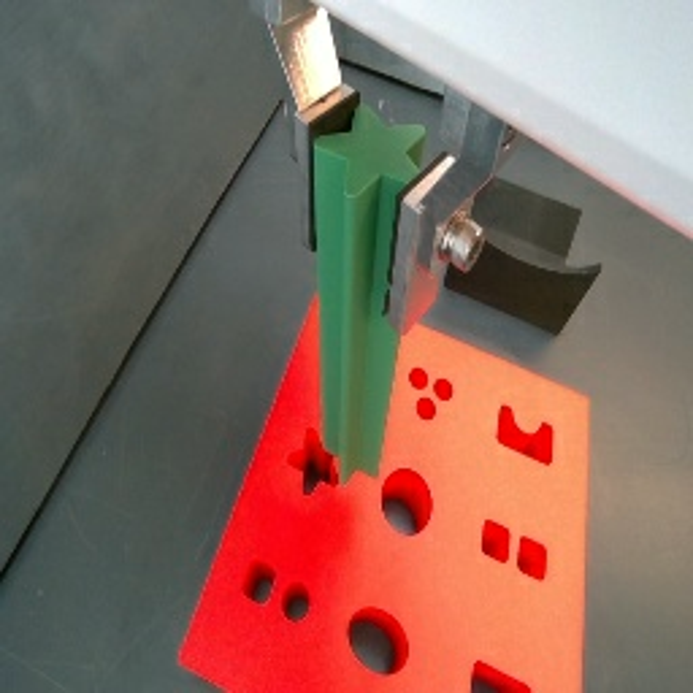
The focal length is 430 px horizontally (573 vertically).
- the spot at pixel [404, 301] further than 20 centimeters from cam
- No.
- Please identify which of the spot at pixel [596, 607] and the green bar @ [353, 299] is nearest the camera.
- I'd say the green bar @ [353, 299].
